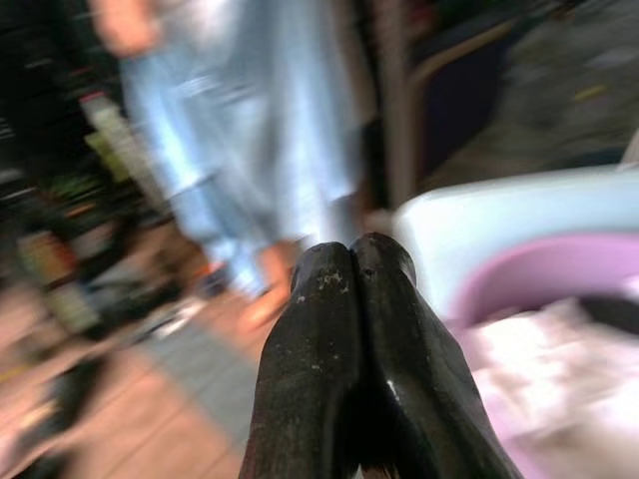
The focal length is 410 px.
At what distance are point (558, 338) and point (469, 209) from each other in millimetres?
160

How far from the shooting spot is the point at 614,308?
1.414 ft

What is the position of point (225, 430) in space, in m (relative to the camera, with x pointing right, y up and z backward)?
(-0.224, -0.438, -0.931)

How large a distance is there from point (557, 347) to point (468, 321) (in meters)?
0.082

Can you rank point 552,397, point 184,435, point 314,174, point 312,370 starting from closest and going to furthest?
point 312,370
point 552,397
point 314,174
point 184,435

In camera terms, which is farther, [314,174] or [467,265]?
[314,174]

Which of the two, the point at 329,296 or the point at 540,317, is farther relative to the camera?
the point at 540,317

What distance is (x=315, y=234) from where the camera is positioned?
0.806 metres

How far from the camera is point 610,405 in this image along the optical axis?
0.350 metres

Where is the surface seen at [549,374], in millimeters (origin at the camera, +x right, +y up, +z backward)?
(195, -114, -343)

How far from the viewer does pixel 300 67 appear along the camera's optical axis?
600 mm

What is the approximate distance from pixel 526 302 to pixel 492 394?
0.621ft

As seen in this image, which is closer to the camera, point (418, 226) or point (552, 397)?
point (552, 397)

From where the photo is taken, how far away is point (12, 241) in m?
1.047

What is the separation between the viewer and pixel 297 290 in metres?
0.073

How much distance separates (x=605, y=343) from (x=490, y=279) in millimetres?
119

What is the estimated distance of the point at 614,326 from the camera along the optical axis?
0.408 meters

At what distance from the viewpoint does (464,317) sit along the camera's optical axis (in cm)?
41.5

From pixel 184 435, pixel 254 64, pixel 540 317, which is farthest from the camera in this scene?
pixel 184 435

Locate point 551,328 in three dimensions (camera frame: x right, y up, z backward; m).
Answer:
(0.227, -0.086, -0.396)

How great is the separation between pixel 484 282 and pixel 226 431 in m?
0.744

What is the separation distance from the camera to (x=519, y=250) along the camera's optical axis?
443mm

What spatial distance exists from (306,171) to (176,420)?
69.2 centimetres
